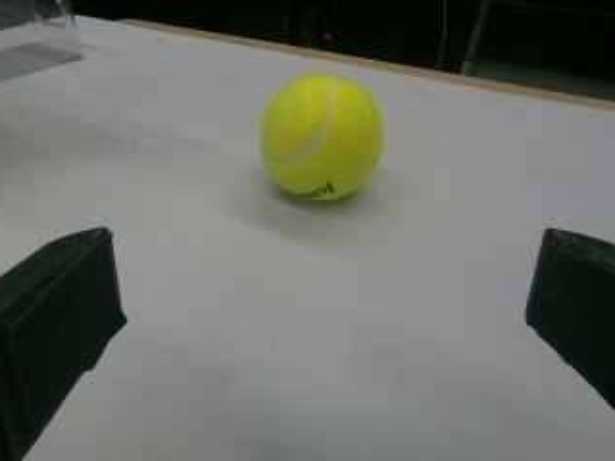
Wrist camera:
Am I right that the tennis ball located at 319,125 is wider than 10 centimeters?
no
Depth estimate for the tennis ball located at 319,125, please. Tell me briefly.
19.6 centimeters or so.
